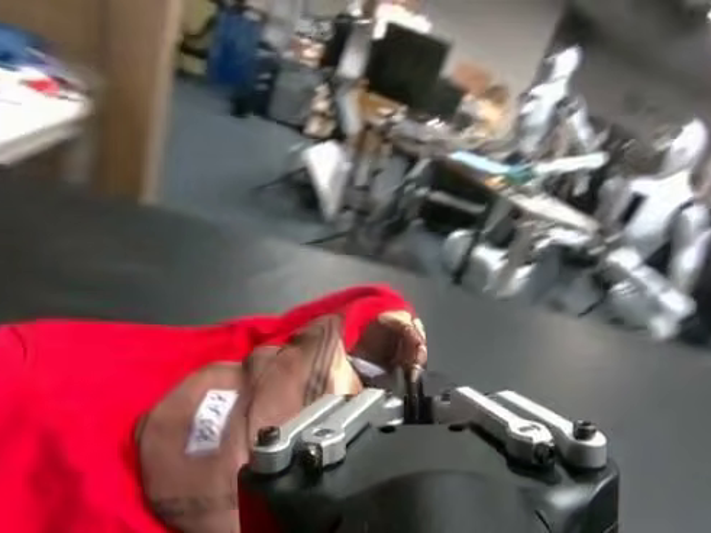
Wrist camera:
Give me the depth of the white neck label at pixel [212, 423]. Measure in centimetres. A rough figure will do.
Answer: 25
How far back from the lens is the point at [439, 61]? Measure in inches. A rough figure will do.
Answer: 80
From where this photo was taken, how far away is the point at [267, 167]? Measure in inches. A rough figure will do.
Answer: 159
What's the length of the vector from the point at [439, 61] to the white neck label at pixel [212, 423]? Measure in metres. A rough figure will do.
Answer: 2.07
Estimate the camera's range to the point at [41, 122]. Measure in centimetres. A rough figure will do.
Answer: 77
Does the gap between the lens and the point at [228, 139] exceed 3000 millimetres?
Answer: Yes.
